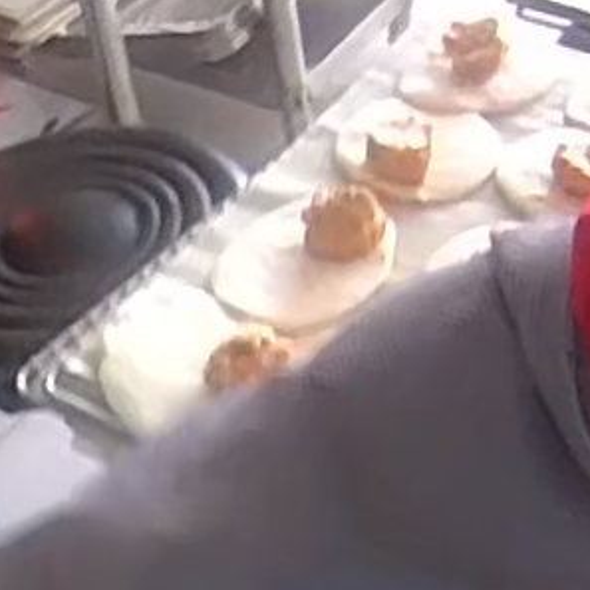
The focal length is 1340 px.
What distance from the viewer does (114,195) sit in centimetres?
118.5

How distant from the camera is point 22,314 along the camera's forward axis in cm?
107.5

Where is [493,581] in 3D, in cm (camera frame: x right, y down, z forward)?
(5.4, 7.7, 36.5)

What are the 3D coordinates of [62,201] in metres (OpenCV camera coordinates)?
(-0.202, -0.082, 1.189)

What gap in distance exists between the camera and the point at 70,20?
7.188ft

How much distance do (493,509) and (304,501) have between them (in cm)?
5.4

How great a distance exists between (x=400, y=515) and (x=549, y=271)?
79 millimetres

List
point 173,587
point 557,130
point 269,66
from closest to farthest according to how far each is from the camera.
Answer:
point 173,587 < point 557,130 < point 269,66

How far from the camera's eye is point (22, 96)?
2220mm

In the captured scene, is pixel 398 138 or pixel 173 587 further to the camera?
pixel 398 138

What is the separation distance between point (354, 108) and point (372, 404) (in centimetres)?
48.6

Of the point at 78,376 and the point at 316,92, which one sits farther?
the point at 316,92

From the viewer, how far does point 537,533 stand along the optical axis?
360 millimetres

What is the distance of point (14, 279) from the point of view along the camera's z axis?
111.0cm

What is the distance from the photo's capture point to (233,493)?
39.2 centimetres

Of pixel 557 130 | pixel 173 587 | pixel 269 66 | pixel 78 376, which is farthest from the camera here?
pixel 269 66

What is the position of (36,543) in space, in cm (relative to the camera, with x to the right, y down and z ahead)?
(-7.7, 7.4, 41.9)

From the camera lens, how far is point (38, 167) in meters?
1.208

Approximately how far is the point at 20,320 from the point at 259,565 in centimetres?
71.6

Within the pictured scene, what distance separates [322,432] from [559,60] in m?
0.541

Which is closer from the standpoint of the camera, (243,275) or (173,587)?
(173,587)

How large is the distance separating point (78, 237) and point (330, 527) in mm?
814

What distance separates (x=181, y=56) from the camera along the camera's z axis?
219.6 centimetres
